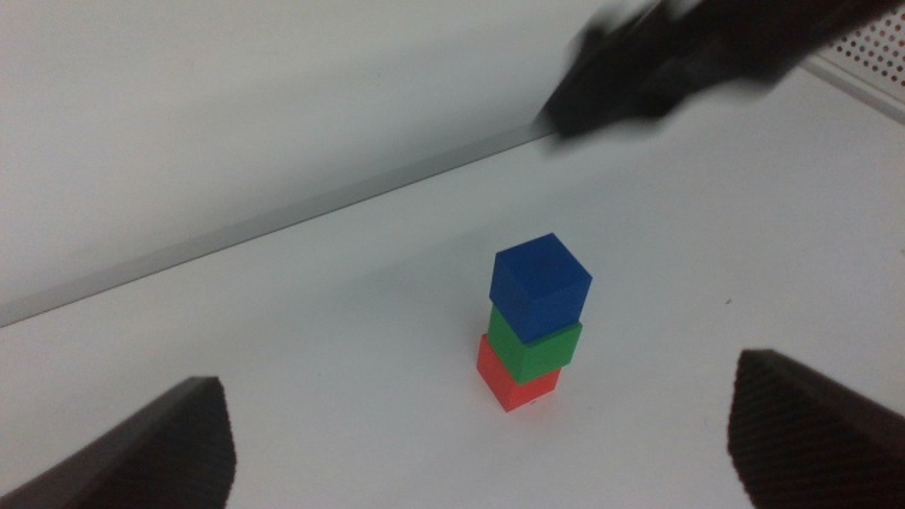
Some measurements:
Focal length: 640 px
For my lab report, what is the width of the blue cube at pixel [542, 280]?
(A) 0.04 m
(B) 0.02 m
(C) 0.07 m
(D) 0.11 m
Answer: C
What's the depth to the blue cube at pixel [542, 280]?
(A) 0.44 m
(B) 2.43 m
(C) 0.78 m
(D) 1.37 m
Answer: A
